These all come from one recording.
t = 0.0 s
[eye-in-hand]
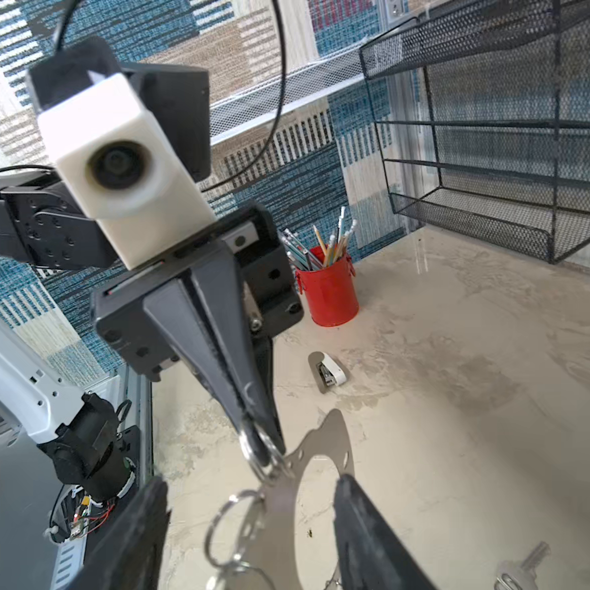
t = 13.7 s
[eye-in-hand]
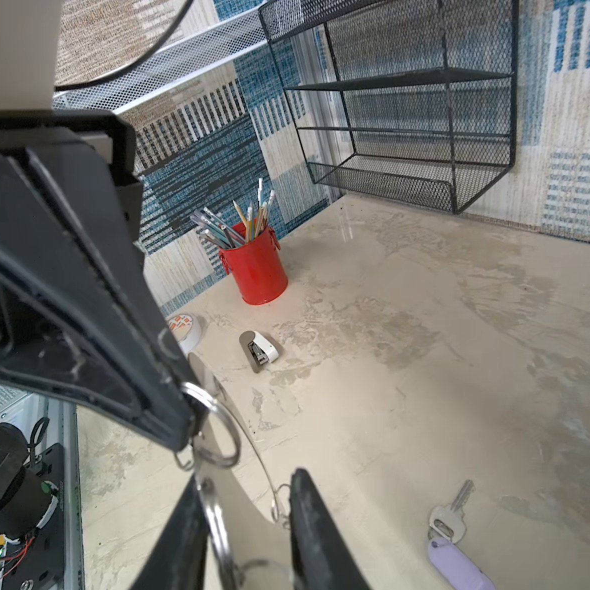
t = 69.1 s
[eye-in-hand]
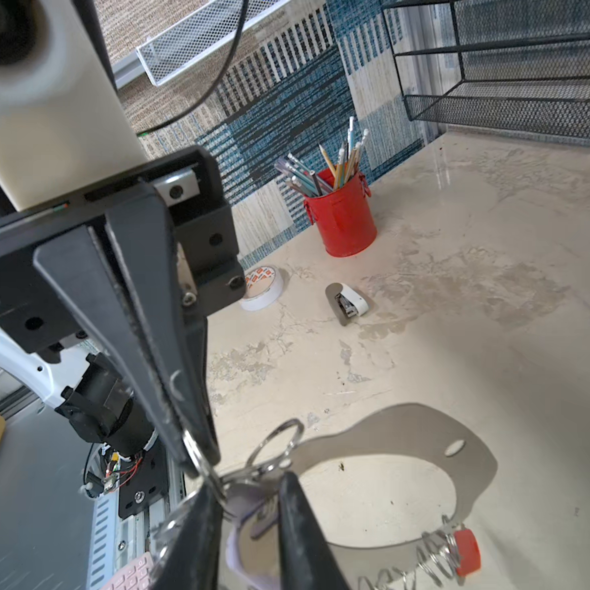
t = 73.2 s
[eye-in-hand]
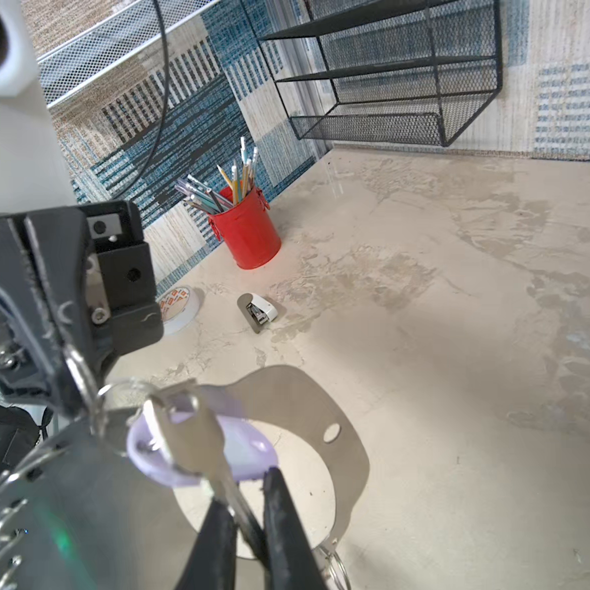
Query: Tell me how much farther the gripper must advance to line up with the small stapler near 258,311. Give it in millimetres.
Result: About 365 mm
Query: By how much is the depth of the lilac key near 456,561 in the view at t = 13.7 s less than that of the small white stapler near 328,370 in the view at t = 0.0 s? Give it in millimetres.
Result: 252 mm
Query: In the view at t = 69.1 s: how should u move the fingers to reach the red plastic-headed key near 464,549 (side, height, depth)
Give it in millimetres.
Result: Right 162 mm; down 188 mm; forward 88 mm
